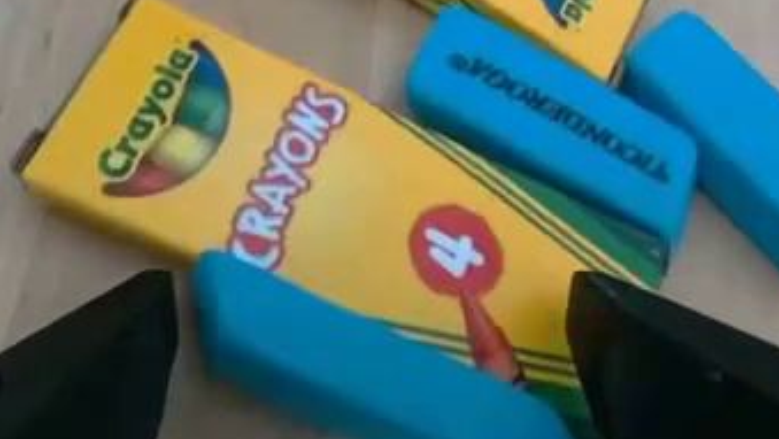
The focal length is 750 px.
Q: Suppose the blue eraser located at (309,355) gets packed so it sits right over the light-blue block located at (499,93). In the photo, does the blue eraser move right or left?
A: right
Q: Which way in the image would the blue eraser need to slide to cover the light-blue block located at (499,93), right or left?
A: right
